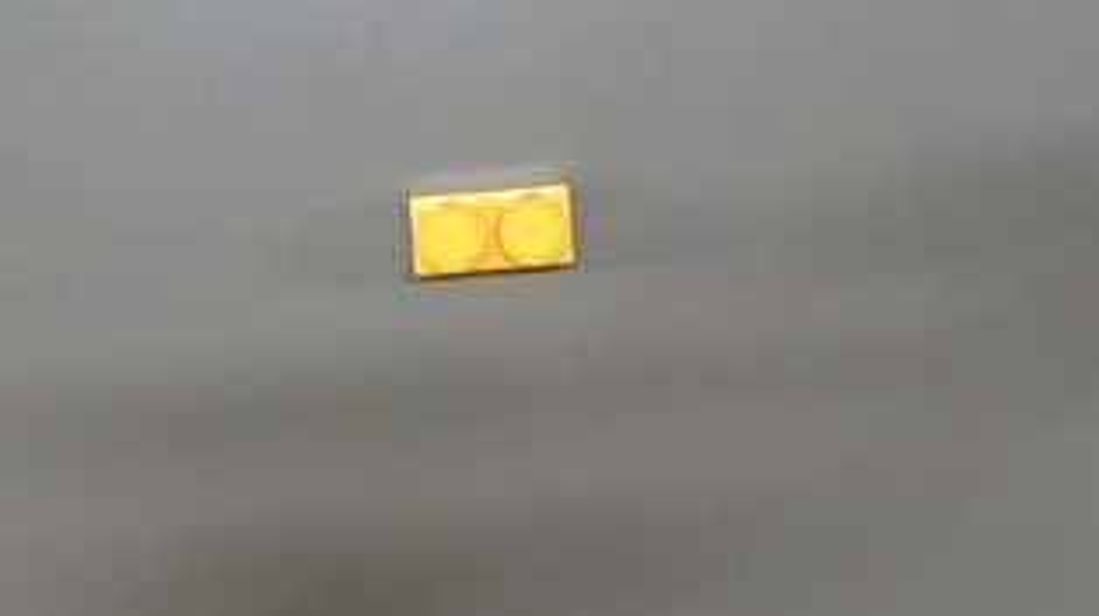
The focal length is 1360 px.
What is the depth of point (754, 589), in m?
0.590
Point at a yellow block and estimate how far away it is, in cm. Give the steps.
Pixel: (467, 229)
Edges: (415, 237), (572, 224)
Apparent size = √((572 - 415)² + (237 - 224)²) = 158 px
Real size ≈ 6.1 cm
Distance from the camera = focal length · real size / apparent size = 1360 · 6.1 / 158 = 52.5 cm
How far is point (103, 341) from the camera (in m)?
0.573
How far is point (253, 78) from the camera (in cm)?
55.7
